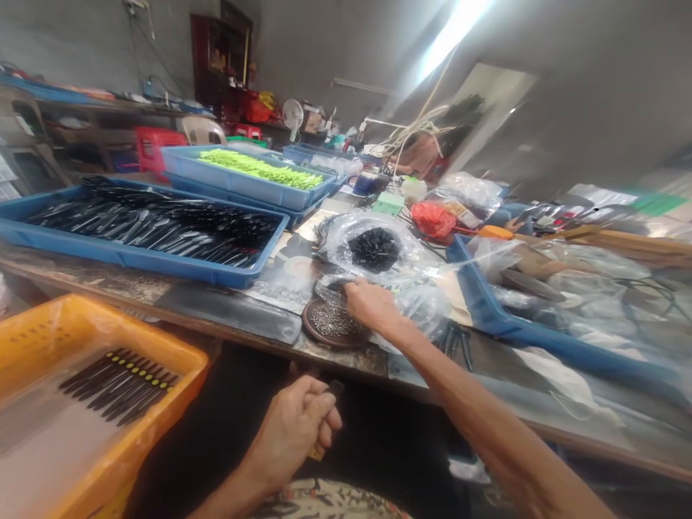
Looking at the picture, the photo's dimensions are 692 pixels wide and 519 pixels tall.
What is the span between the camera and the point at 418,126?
0.769m

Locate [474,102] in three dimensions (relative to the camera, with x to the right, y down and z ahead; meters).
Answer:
(2.403, -4.021, 4.918)

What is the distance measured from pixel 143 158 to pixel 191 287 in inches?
98.13

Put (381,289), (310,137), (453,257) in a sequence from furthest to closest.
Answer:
(310,137), (453,257), (381,289)

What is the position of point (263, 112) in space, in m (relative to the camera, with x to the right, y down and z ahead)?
(-1.320, -3.139, 3.471)

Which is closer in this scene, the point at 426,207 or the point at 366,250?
the point at 366,250

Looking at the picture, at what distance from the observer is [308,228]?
66.3cm

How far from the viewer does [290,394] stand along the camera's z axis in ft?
0.725

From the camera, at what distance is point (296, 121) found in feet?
10.313

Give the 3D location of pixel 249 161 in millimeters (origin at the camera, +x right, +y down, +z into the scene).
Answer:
(-303, -407, 670)

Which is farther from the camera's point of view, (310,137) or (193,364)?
(310,137)

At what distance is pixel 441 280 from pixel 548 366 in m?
0.243

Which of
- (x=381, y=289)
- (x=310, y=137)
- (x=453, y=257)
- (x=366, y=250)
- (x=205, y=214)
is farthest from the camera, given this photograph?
(x=310, y=137)

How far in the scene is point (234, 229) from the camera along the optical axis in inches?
17.45

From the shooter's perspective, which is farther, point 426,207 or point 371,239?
point 426,207

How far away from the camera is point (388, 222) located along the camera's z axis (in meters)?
0.489

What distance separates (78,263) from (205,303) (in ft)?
0.783

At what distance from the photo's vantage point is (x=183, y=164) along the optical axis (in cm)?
51.2

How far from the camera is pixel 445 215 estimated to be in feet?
3.361

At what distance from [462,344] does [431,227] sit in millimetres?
687

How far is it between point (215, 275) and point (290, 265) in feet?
0.562

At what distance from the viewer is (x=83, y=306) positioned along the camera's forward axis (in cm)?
37.6

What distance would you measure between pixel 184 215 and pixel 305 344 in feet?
1.305
